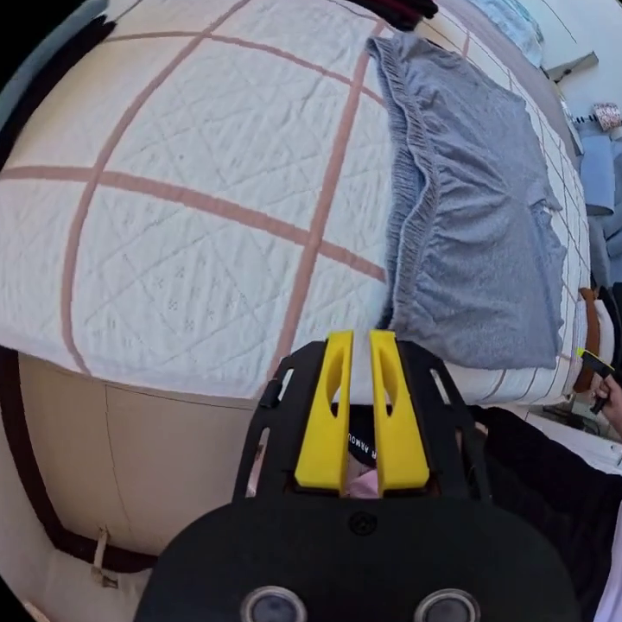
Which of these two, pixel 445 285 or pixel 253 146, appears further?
pixel 445 285

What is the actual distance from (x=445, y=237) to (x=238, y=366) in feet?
0.827

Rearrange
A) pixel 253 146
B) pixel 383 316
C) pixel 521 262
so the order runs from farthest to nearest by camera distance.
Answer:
pixel 521 262
pixel 383 316
pixel 253 146

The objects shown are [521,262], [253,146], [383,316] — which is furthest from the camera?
[521,262]

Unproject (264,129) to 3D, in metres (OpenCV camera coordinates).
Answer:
(-0.046, -0.159, 0.182)

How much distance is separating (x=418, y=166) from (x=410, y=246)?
3.67 inches

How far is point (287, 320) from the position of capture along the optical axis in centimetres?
20.5

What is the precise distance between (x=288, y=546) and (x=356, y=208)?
0.234m

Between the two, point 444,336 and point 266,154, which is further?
point 444,336

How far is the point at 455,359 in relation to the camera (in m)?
0.258

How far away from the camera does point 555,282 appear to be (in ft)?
1.298

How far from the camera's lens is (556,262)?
39.8 cm

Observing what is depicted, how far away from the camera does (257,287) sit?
0.193m

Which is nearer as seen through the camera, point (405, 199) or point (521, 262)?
point (405, 199)

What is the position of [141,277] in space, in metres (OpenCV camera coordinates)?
(-0.131, -0.028, 0.164)

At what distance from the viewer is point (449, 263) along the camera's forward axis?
9.66 inches

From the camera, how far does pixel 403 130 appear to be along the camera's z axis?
0.221 metres

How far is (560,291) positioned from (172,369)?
31.54 inches

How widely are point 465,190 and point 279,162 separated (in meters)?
0.226

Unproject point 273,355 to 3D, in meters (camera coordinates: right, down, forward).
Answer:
(-0.033, 0.038, 0.209)

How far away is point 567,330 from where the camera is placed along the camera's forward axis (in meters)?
0.465

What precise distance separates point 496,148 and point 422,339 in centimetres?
37.2

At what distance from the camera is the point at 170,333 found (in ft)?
0.591
